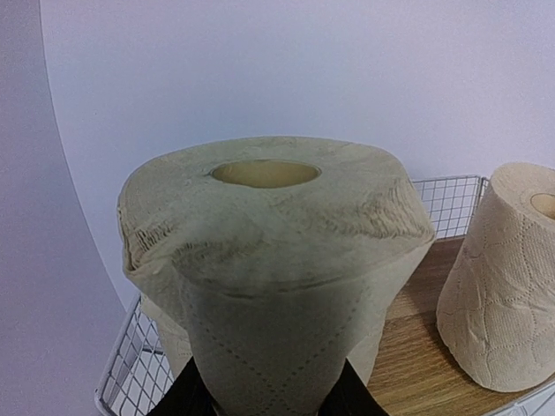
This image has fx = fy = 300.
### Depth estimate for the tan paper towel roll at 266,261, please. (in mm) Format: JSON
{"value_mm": 58}

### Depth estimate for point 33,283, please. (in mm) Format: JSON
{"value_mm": 371}

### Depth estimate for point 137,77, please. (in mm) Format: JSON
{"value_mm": 379}

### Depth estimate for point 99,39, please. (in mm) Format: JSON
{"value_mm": 354}

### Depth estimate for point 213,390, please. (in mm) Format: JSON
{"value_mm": 61}

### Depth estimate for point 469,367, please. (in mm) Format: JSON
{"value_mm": 137}

